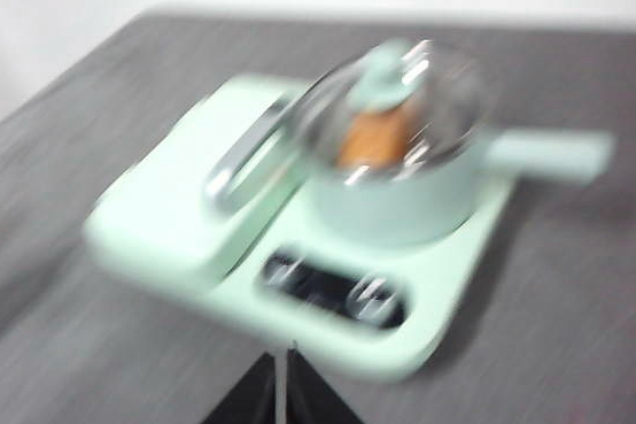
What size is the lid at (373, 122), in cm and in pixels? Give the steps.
Real size ≈ 15.7 cm
Edges: (309, 157), (480, 66)
Size in the image = √((480 - 309)² + (157 - 66)²) = 194 px
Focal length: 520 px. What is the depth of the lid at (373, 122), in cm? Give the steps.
Depth = focal length × real size / size in the image = 520 × 15.7 / 194 = 42.1 cm
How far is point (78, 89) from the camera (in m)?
0.92
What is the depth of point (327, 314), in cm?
41.0
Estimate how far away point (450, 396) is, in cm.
39.9
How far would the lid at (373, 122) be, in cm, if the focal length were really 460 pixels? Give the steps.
Depth = focal length × real size / size in the image = 460 × 15.7 / 194 = 37.2 cm
